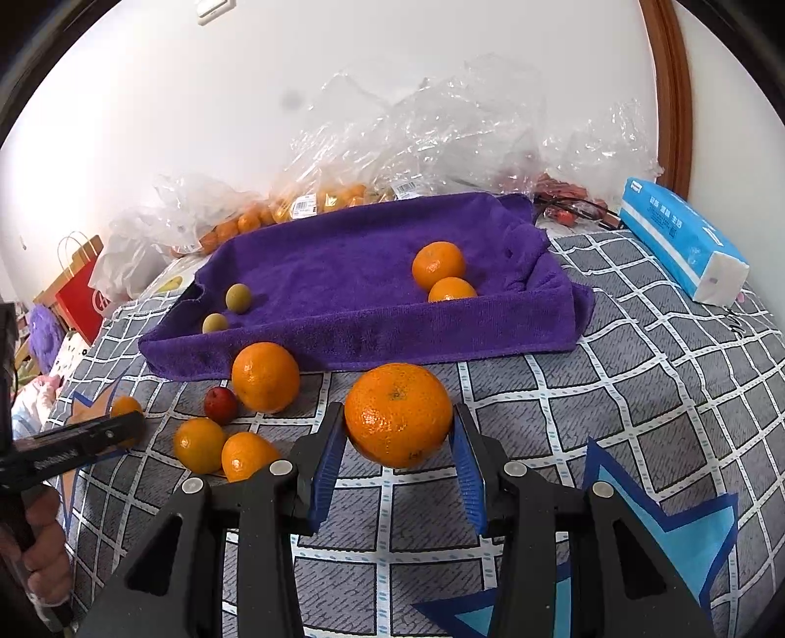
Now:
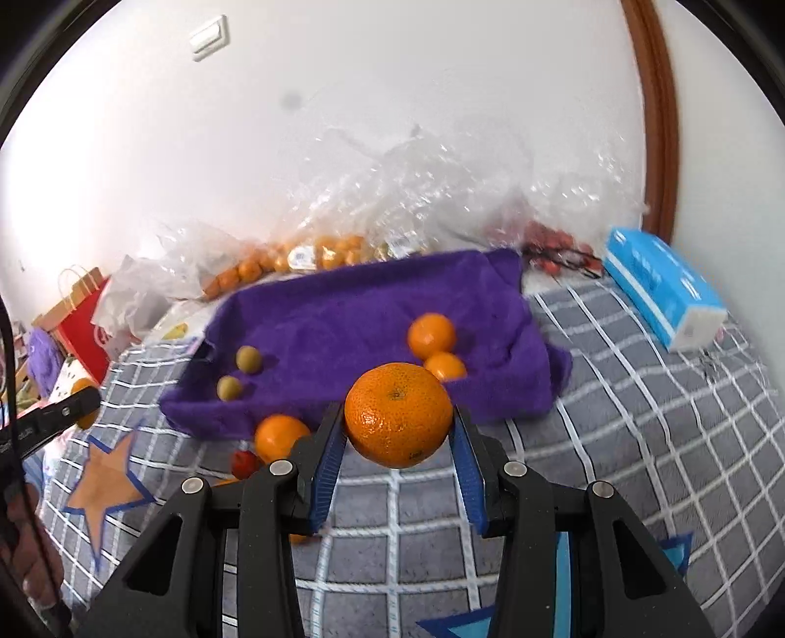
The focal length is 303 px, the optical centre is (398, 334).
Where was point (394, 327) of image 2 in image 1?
[397, 264]
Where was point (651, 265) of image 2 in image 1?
[671, 212]
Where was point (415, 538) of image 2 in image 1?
[413, 490]
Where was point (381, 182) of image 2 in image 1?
[388, 130]
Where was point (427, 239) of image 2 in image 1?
[434, 182]
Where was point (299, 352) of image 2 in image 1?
[293, 289]
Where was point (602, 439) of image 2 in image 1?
[635, 380]
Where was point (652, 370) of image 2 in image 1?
[679, 315]
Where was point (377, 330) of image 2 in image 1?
[378, 266]
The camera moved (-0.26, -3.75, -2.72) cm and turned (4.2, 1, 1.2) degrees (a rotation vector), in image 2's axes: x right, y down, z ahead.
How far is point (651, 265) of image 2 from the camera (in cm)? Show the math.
Match in image 1: (671, 212)
Lens distortion: too large to triangulate
Depth by eye: about 21.7 cm
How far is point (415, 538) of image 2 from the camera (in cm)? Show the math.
Match in image 1: (413, 490)
Lens distortion: too large to triangulate
Depth by eye: about 14.5 cm
